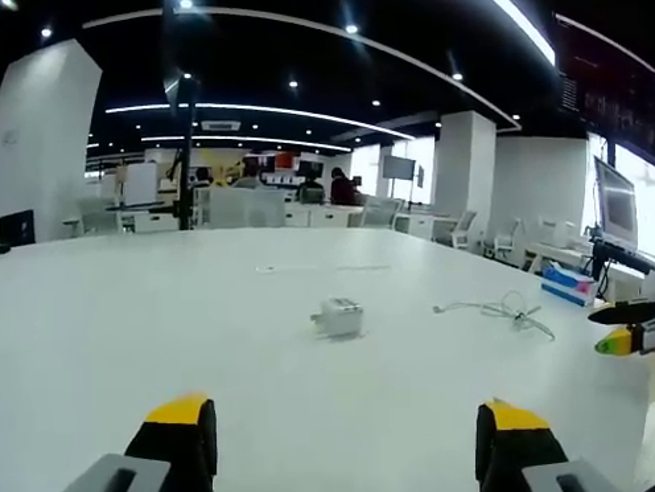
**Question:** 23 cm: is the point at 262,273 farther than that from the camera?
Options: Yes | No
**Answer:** Yes

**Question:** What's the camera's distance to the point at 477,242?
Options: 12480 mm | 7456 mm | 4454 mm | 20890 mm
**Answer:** 4454 mm

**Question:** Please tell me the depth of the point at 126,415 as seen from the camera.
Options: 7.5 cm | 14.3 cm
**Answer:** 14.3 cm

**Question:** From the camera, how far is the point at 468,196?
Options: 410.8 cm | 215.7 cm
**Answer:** 410.8 cm

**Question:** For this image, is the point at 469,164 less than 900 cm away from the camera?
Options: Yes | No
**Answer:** Yes

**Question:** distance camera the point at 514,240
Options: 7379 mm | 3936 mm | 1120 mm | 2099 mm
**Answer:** 3936 mm

